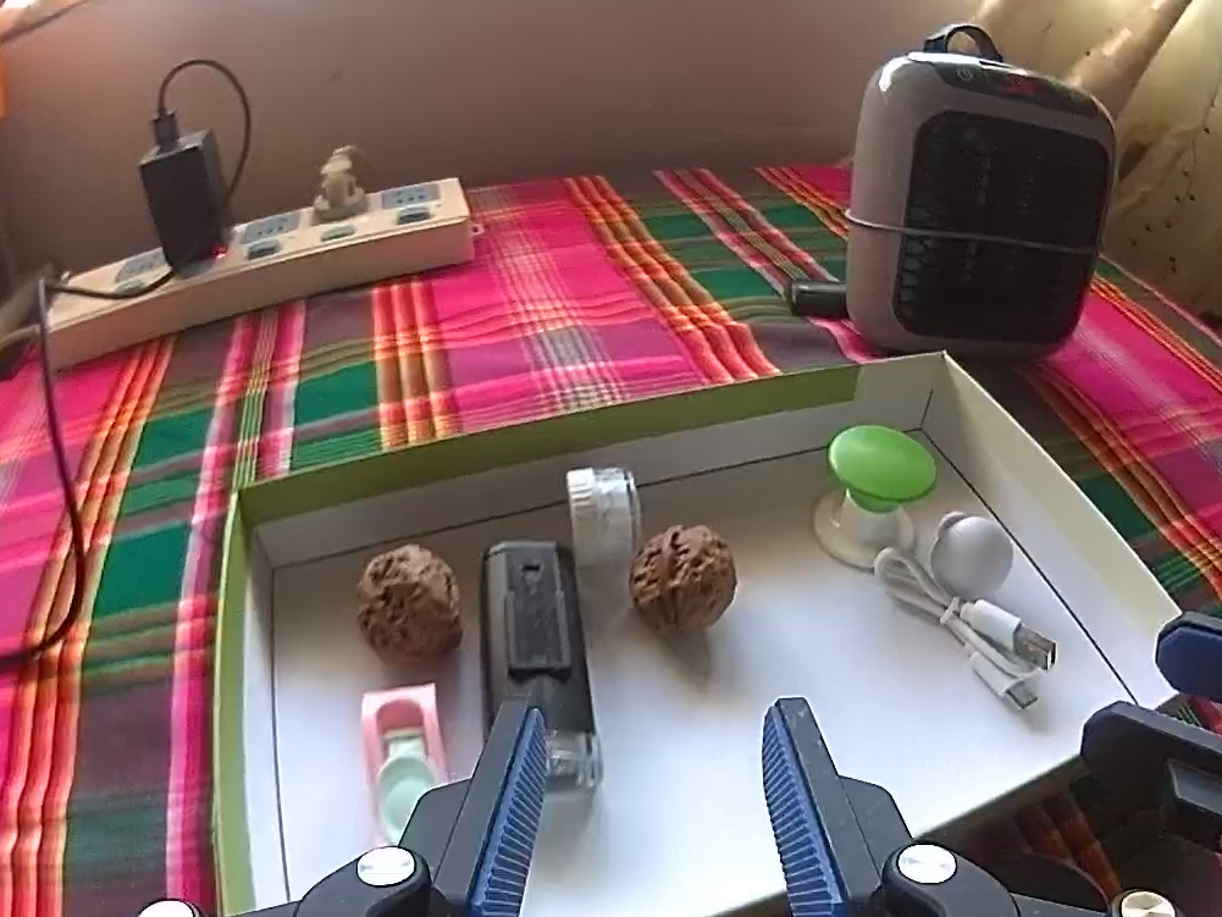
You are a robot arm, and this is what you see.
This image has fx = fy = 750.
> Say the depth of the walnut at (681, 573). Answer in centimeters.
About 19.2 cm
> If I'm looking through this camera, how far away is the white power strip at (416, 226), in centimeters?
About 34.9 cm
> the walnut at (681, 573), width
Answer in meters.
About 0.027 m
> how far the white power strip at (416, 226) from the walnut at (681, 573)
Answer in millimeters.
About 261 mm
